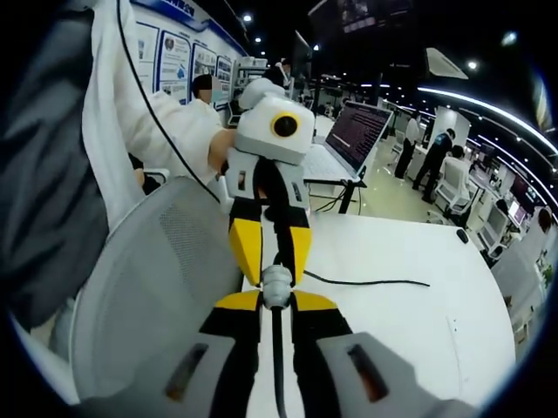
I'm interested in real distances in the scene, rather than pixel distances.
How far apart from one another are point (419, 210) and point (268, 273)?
3164mm

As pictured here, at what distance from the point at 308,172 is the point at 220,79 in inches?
129.41

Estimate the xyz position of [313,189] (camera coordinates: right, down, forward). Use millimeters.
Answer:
(410, -245, 2174)

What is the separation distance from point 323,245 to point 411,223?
1.536 ft

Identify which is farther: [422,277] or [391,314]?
[422,277]

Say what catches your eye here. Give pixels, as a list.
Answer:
- wall posters (180, 61)

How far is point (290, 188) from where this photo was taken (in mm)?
176

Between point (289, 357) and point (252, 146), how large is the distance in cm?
34.0

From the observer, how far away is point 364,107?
526 millimetres

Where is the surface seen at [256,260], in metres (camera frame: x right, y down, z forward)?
(-0.015, 0.035, 0.121)

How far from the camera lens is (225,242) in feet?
1.244

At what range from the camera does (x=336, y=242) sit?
51.5cm

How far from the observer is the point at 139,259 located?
18.0 centimetres

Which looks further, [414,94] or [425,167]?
[414,94]

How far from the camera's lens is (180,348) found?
44 mm

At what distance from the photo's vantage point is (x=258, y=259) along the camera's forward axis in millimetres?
121

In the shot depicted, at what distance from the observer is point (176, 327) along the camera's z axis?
0.668 feet

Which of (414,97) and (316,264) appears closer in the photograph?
(316,264)
